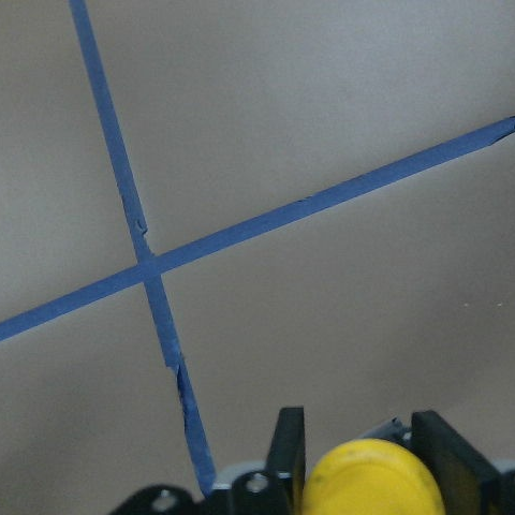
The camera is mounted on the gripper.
* **fingertips → the yellow button:** 0.03 m
